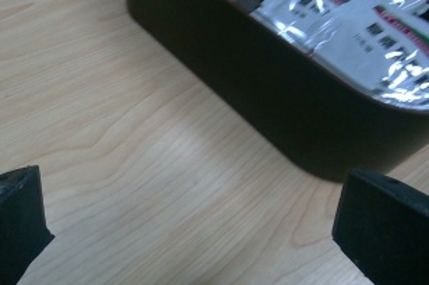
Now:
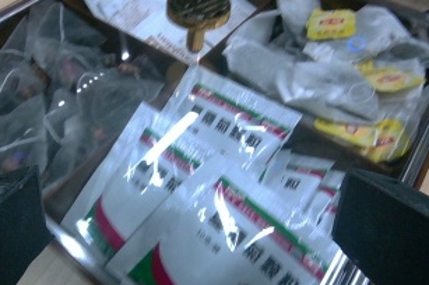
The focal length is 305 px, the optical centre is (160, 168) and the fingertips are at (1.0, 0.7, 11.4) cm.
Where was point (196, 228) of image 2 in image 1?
[355, 32]
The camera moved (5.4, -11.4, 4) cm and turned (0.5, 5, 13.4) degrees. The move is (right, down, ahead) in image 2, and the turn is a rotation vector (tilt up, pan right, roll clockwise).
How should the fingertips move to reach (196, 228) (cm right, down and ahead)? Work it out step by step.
Same point in image 1: (355, 32)
Lens distortion: small
With the camera's turn undone = (355, 32) rotated by (-0.5, -5, -13.4) degrees = (285, 5)
Disparity in y = 5 - 228 = -223 px
Pixels from centre = 5 - 168 = -163 px
Depth = (focal length × move down - pixels from centre × move ahead) / disparity = (305 × (-11.4) - (-163) × 4) / (-223) = (-3477 - (-652)) / (-223) = -2825 / (-223) = 12.7 cm
Right of the camera = (x - centre x) × depth / focal length = (196 - 160) × 12.7 / 305 = 1.5 cm
Down from the camera = (y - centre y) × depth / focal length = (228 - 168) × 12.7 / 305 = 2.5 cm
From the fingertips = (right, down, depth) - fingertips = (1.5, 2.5, 12.7) - (1.0, 0.7, 11.4) = (0.5, 1.8, 1.3) cm
Would the fingertips close on that exact spot? no
